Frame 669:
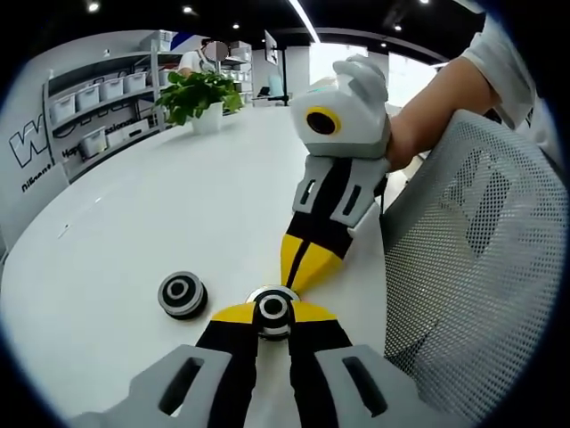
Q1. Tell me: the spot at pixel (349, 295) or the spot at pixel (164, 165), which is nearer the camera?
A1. The spot at pixel (349, 295).

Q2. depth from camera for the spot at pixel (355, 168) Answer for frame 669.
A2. 13.9 centimetres.

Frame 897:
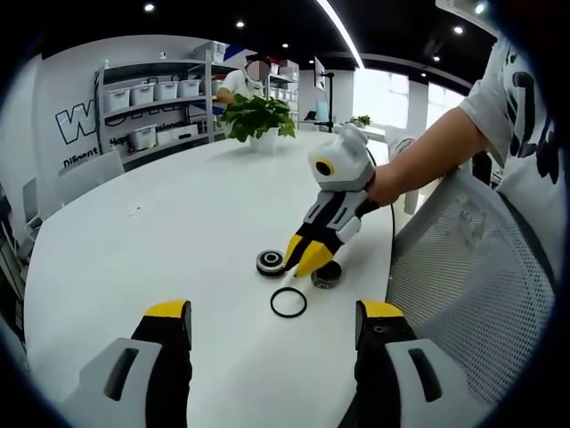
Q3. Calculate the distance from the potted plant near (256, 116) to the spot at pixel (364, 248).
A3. 73.0 centimetres.

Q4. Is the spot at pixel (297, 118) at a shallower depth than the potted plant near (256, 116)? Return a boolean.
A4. False

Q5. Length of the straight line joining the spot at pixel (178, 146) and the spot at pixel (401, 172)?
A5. 295.2 centimetres.

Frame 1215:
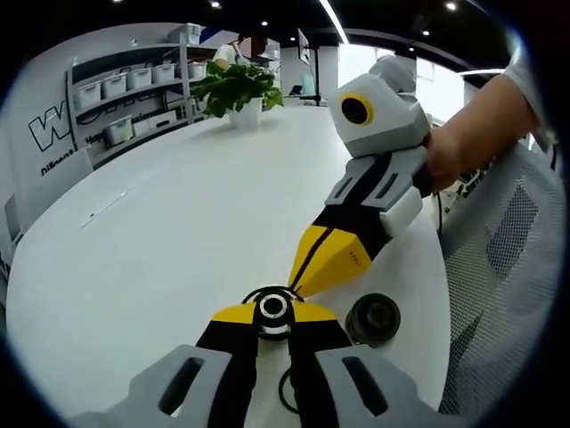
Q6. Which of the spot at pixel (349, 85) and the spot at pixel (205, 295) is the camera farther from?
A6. The spot at pixel (205, 295).

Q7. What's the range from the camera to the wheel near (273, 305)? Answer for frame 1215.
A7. 12.7 centimetres.

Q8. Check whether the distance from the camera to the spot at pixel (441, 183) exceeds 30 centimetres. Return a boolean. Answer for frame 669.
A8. False

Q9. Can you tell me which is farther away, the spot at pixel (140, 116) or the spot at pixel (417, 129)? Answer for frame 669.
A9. The spot at pixel (140, 116).

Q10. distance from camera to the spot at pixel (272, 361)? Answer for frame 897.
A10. 15.3 centimetres.

